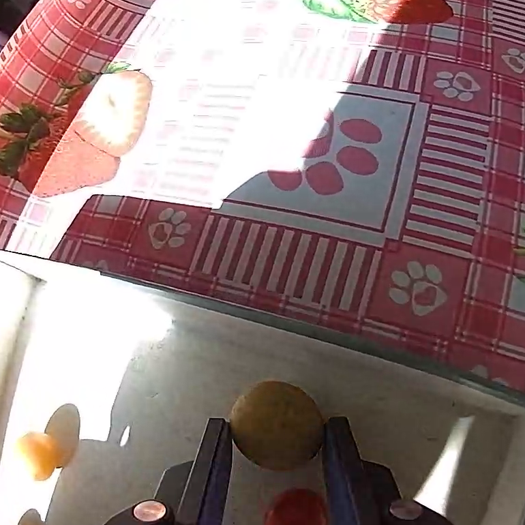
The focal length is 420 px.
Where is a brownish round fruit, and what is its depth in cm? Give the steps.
Location: (275, 419)
Endpoints: (244, 393), (309, 458)
Size in the image = sqrt((309 - 244)^2 + (458 - 393)^2) = 92 px
Actual size ≈ 2.7 cm
Depth = focal length * actual size / size in the image = 420 * 2.7 / 92 = 12.3 cm
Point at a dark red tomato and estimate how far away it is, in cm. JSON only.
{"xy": [294, 523], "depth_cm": 11.1}
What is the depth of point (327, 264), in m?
0.142
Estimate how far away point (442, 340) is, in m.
0.127
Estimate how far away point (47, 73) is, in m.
0.169
